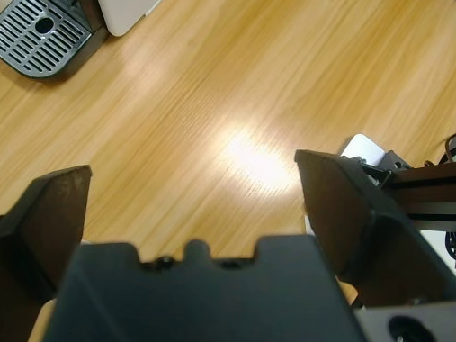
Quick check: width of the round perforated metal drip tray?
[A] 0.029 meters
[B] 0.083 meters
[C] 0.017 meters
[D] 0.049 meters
B
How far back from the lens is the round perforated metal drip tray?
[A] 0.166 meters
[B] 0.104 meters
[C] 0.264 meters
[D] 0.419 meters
C
